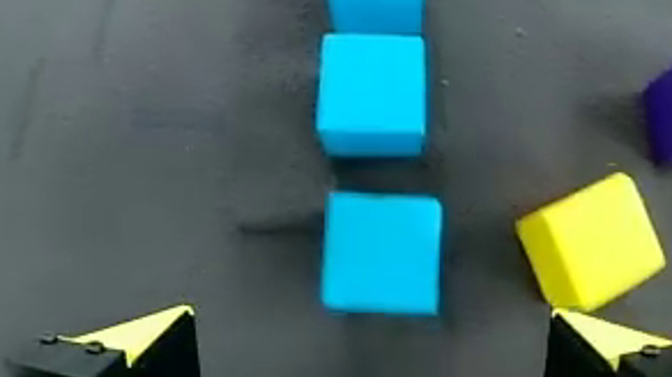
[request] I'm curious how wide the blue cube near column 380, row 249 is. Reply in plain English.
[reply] A grasp on the blue cube near column 380, row 249 requires a jaw opening of about 2.9 cm.
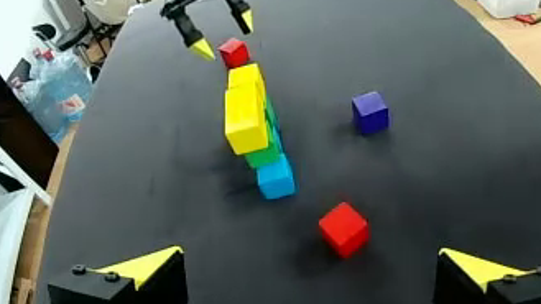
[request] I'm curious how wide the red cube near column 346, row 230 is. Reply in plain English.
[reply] A grasp on the red cube near column 346, row 230 requires a jaw opening of about 3.8 cm.
